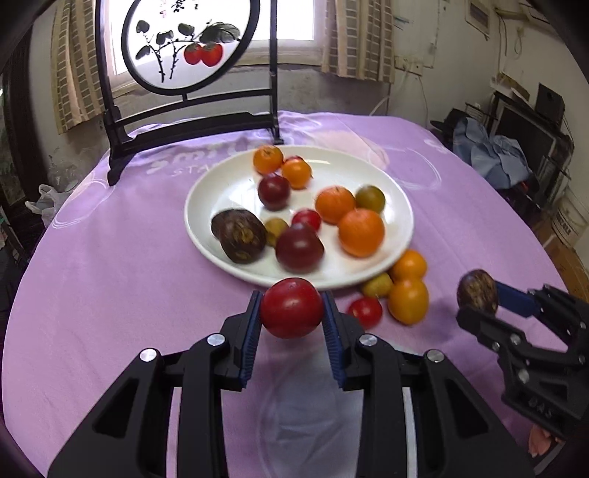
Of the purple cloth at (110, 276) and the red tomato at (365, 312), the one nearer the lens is the red tomato.
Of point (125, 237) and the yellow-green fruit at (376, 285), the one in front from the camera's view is the yellow-green fruit at (376, 285).
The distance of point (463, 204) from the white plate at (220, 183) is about 376 mm.
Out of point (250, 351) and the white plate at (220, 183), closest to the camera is point (250, 351).
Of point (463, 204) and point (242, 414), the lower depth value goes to point (242, 414).
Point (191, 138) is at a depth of 391 mm.
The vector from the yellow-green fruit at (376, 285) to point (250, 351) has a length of 134 mm.
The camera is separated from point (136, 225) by 247 mm.
